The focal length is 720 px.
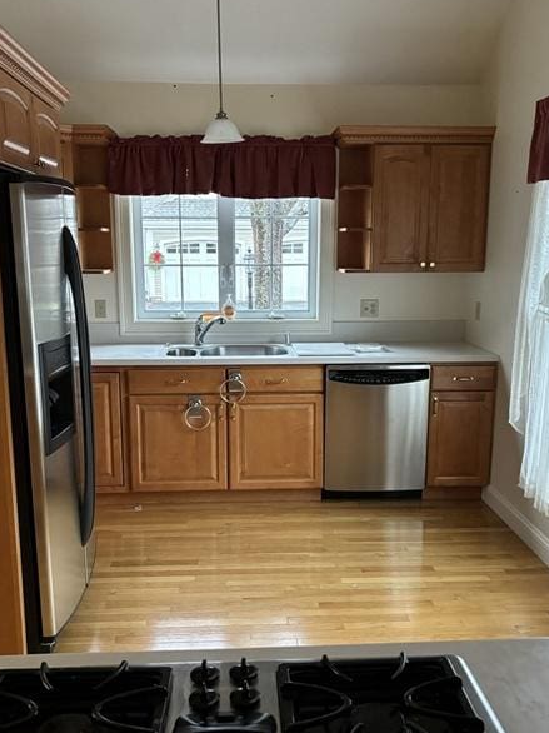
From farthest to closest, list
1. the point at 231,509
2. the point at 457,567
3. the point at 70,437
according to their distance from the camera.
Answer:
the point at 231,509, the point at 457,567, the point at 70,437

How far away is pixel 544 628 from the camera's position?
289cm

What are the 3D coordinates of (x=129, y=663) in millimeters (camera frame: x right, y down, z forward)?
(-211, 432, 1037)

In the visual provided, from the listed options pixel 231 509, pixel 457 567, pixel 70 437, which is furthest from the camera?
pixel 231 509

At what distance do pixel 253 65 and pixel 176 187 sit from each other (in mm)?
865

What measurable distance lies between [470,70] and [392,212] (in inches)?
40.1

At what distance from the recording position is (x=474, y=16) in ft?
13.5

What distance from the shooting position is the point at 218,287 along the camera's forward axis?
15.7ft

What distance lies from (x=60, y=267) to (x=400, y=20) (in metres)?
2.67

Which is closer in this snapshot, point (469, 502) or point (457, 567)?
point (457, 567)

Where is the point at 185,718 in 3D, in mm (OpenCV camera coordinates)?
(-112, 443, 895)

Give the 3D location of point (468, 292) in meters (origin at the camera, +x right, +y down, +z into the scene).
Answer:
(1.29, -0.49, 4.76)

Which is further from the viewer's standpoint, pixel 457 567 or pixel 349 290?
pixel 349 290

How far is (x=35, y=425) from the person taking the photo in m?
2.49

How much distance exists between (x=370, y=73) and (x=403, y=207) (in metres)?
0.88

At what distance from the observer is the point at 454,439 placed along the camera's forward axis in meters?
4.25

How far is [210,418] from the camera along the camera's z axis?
13.6 ft

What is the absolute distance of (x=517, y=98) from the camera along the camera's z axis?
155 inches

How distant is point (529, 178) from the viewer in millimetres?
3459

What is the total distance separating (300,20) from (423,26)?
71 cm

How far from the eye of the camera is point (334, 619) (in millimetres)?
2953

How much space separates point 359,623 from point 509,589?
788 mm
